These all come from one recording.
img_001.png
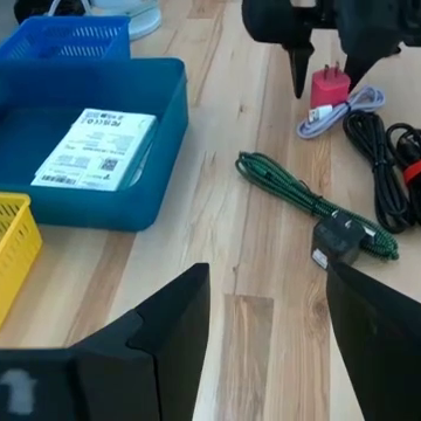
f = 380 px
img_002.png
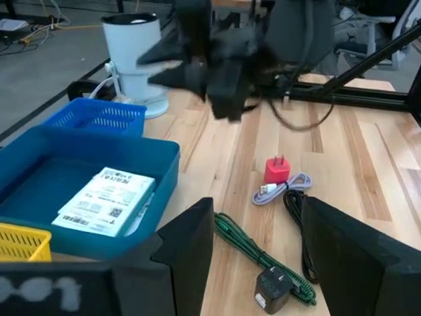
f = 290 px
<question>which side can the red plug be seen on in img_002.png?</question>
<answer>right</answer>
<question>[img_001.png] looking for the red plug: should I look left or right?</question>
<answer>right</answer>
